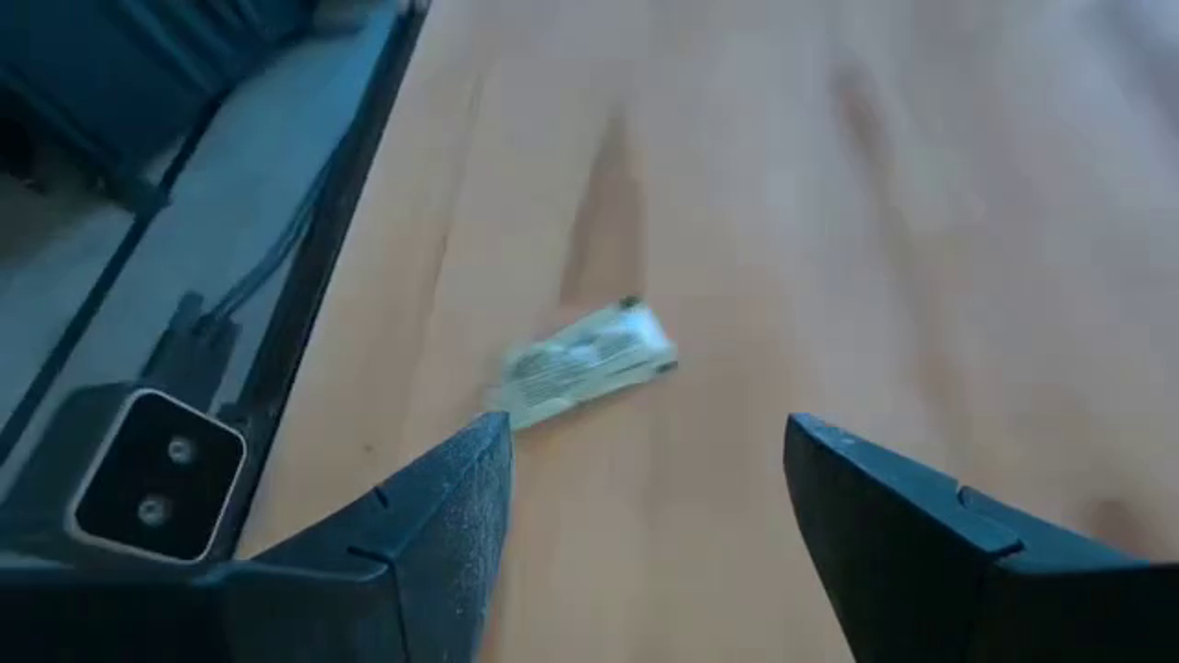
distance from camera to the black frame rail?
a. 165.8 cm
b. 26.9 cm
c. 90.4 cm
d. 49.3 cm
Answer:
b.
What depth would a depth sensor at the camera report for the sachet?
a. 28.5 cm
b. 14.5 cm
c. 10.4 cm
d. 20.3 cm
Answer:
d.
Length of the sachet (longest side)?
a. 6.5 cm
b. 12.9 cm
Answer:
a.
